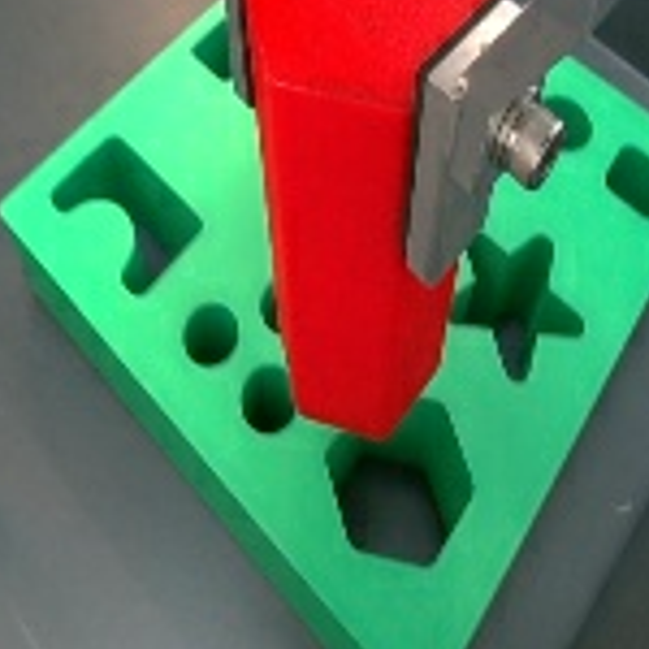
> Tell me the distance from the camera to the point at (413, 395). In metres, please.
0.191 metres.
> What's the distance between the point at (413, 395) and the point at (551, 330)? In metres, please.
0.121 metres.
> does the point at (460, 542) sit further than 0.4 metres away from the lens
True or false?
False.
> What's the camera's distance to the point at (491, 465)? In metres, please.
0.247 metres.
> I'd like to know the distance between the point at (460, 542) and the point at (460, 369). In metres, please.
0.051 metres.
